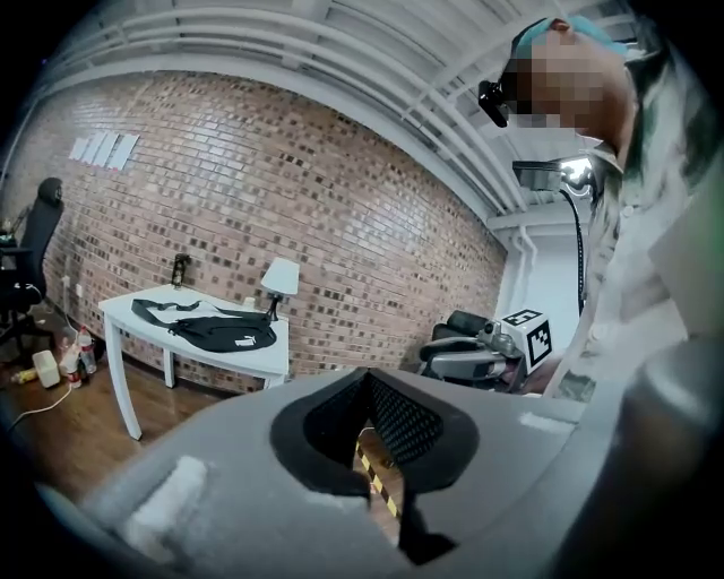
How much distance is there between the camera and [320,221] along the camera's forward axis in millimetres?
1086

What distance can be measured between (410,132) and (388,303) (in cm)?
162.1

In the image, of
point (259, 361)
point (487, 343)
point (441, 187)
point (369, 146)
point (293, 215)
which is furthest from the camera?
point (441, 187)

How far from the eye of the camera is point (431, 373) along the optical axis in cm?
18.6

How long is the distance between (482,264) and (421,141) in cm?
155.2

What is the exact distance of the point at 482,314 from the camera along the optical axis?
1994 mm

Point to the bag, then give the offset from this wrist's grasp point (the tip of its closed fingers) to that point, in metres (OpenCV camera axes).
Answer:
(221, 331), offset (-0.514, 0.112, 0.390)

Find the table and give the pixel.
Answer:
[119,305]

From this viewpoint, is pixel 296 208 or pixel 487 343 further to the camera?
pixel 296 208

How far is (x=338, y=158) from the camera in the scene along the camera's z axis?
1069mm

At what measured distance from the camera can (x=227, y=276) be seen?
90.1 centimetres

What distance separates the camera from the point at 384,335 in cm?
139.5

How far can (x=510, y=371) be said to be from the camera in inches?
7.07

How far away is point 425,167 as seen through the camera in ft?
4.501

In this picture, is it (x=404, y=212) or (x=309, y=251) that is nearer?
(x=309, y=251)

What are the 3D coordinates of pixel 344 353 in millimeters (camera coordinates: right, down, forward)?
(-138, 528, 1274)

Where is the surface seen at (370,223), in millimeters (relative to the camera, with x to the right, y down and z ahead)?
(61, -467, 1227)

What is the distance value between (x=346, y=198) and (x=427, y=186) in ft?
2.685

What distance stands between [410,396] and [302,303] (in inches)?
44.26
